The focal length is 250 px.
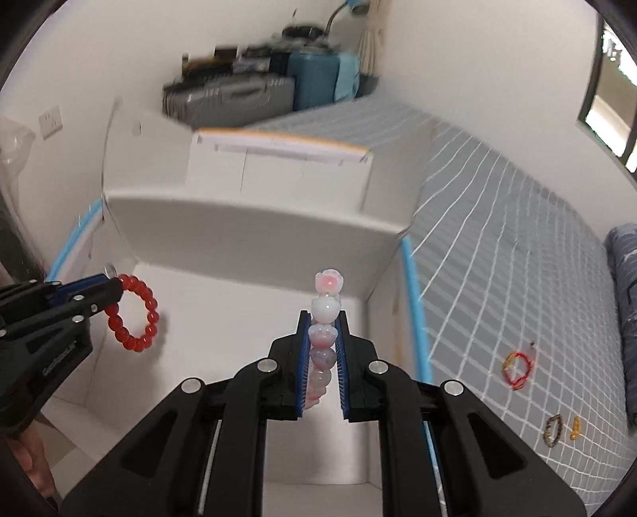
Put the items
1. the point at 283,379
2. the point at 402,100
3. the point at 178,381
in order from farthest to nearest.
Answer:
the point at 402,100 > the point at 178,381 > the point at 283,379

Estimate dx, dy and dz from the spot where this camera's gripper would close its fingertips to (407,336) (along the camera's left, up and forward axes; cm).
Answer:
(-6.1, -2.2, 4.1)

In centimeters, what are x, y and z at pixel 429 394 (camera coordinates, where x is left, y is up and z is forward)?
(-3.6, -4.6, 6.9)

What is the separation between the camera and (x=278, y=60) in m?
0.71

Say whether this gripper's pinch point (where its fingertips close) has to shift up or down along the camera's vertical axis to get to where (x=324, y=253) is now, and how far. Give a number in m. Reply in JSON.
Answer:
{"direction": "up", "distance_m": 0.042}

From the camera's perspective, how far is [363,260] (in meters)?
0.25

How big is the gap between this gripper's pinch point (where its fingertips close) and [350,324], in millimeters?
163

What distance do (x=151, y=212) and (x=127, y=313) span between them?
138mm

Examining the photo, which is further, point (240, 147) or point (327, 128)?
point (327, 128)

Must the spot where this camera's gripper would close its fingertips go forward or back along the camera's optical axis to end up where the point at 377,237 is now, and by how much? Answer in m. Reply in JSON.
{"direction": "forward", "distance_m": 0.097}

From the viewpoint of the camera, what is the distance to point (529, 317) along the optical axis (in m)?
0.34

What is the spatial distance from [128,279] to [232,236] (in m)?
0.12

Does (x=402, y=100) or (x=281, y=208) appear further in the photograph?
(x=402, y=100)

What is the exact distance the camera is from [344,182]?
16.89 inches

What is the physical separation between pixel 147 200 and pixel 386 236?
0.813 feet

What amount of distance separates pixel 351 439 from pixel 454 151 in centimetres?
95.1

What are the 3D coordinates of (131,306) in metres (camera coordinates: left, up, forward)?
(0.252, -0.061, 0.242)

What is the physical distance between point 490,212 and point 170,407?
2.493 feet

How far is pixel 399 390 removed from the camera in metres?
0.07

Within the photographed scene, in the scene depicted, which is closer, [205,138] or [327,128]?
[205,138]

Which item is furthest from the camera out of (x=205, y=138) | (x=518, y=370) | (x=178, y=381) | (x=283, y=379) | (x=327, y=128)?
(x=327, y=128)

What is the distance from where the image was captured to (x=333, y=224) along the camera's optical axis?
0.22 metres

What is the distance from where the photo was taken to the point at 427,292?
1.115 ft

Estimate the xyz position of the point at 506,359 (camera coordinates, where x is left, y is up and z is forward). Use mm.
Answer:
(-275, -153, 274)

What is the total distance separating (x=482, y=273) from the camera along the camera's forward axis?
39.8 cm

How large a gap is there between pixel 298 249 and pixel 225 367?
0.15 meters

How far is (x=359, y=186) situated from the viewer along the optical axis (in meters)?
0.43
